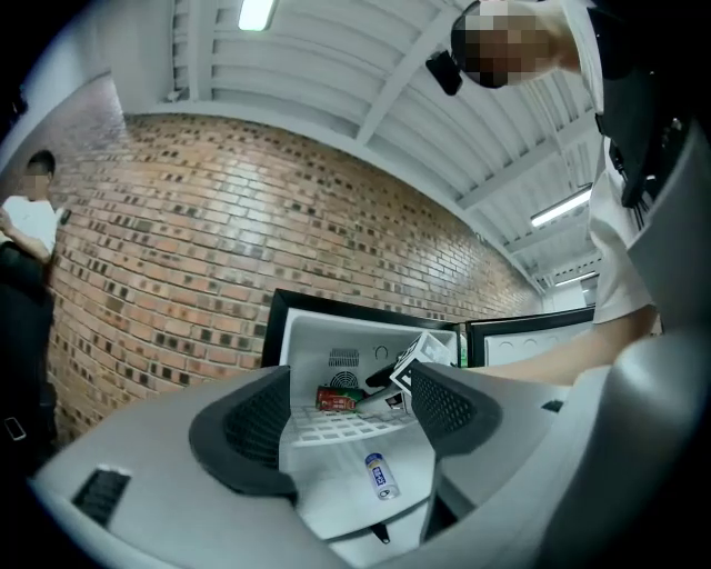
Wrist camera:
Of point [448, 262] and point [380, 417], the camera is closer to point [380, 417].
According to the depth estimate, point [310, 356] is 39.8cm from the camera.
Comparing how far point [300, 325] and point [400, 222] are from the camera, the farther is point [400, 222].
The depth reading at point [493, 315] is 147.1cm.
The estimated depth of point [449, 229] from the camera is 147.8cm.
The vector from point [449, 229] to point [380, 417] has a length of 167.6cm.
